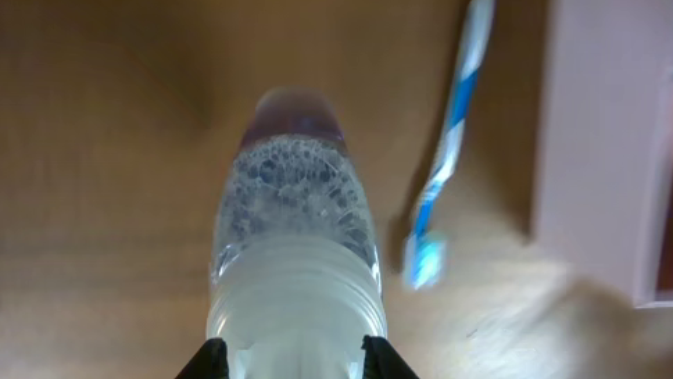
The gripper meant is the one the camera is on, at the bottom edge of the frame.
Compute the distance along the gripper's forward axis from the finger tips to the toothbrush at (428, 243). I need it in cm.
The toothbrush at (428, 243) is 18.4cm ahead.
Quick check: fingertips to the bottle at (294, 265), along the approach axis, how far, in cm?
1.2cm in the pointing direction.
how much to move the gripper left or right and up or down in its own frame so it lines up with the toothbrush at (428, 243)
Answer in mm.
Move the gripper 83mm to the right and 82mm down.
